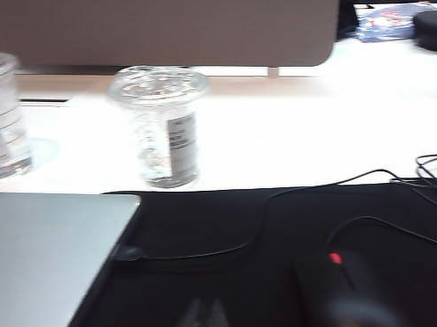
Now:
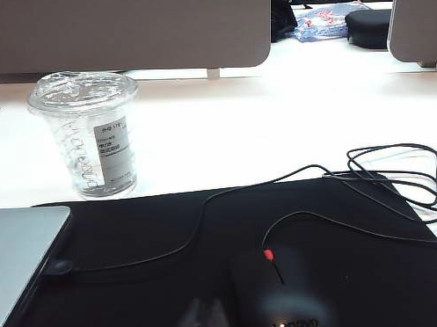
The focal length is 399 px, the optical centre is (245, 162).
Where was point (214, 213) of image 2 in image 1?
[277, 211]
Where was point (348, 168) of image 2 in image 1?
[417, 174]
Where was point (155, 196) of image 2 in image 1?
[220, 191]
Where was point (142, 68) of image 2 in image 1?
[205, 64]
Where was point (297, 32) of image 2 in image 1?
[359, 31]
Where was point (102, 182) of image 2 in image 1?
[169, 174]
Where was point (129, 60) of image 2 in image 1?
[195, 56]
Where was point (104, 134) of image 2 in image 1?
[175, 128]
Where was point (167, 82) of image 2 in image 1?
[227, 79]
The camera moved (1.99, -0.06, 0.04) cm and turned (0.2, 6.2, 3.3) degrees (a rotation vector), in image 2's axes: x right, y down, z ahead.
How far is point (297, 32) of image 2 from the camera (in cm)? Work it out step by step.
Same point in image 1: (359, 31)
Lens distortion: small
With the camera's turn undone = (359, 31) rotated by (-0.2, -6.2, -3.3) degrees = (306, 31)
Disparity in x = 306 - 297 = 9 px, too small to triangulate
Depth ~ 87.8 cm
